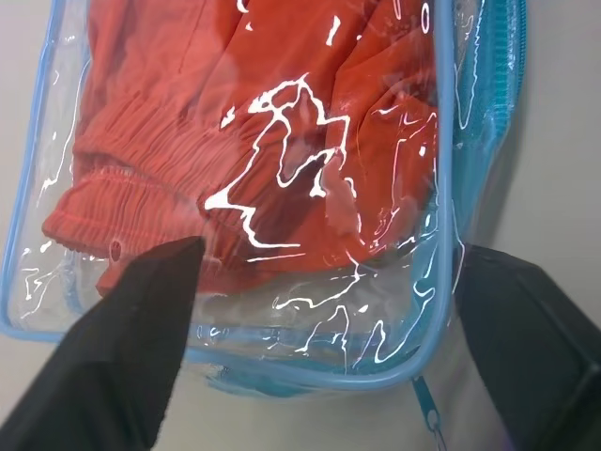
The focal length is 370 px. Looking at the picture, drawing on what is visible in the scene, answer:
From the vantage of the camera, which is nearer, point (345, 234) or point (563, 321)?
point (563, 321)

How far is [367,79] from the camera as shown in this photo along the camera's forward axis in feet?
0.36

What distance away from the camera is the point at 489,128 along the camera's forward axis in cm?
11.1

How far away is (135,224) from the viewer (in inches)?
5.25

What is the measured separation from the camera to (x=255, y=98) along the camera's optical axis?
0.12m

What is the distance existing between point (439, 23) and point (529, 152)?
4.7 centimetres

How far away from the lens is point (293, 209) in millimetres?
118

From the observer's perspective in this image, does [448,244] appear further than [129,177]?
No

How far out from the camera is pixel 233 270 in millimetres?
123

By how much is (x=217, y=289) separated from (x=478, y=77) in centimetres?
10.5

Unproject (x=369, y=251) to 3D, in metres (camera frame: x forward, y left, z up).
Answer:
(0.108, -0.020, -0.007)

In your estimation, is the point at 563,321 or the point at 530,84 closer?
the point at 563,321

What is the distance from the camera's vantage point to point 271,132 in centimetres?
11.8

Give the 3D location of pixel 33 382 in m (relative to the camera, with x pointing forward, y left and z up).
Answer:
(0.058, 0.043, -0.025)

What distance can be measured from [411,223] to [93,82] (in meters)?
0.14

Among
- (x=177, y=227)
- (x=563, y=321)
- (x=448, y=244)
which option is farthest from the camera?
(x=177, y=227)

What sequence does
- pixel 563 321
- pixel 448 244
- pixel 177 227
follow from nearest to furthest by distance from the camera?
1. pixel 563 321
2. pixel 448 244
3. pixel 177 227

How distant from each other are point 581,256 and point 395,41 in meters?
0.08

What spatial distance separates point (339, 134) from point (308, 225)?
2.9 cm

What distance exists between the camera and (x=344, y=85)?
0.11 meters

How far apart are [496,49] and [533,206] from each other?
4.9 cm

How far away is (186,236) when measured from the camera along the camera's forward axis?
124mm

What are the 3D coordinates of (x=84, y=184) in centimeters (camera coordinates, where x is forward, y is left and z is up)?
(14.4, 8.5, 1.7)
